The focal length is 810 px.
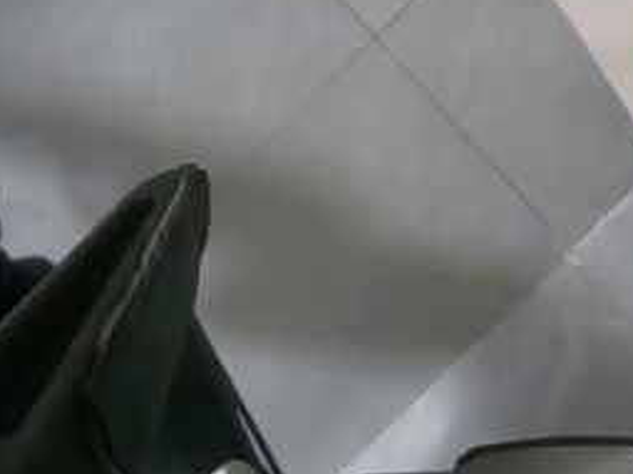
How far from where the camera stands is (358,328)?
879 millimetres

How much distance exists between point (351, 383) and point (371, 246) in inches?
8.05

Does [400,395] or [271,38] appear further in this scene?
[400,395]

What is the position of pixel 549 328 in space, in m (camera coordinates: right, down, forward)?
(0.257, 0.102, 0.872)

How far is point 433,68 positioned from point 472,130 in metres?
0.082

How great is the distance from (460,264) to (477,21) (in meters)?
0.280

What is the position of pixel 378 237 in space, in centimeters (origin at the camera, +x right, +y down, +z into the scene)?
(6.2, 0.0, 80.0)

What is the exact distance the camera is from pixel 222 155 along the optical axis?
709 mm

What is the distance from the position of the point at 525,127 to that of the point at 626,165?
0.145 m

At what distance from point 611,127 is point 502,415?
0.331 metres

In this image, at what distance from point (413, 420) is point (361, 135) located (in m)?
0.399

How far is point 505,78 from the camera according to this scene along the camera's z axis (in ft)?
2.326

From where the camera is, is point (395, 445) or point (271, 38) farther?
point (395, 445)

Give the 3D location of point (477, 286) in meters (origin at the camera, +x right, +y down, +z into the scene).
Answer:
(0.177, 0.054, 0.879)

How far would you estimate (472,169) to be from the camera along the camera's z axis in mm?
771

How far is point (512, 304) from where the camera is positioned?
2.984 ft

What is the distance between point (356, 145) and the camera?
725mm

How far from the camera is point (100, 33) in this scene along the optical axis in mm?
622

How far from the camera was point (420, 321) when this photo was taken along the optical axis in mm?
894

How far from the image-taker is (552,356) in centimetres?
85.5
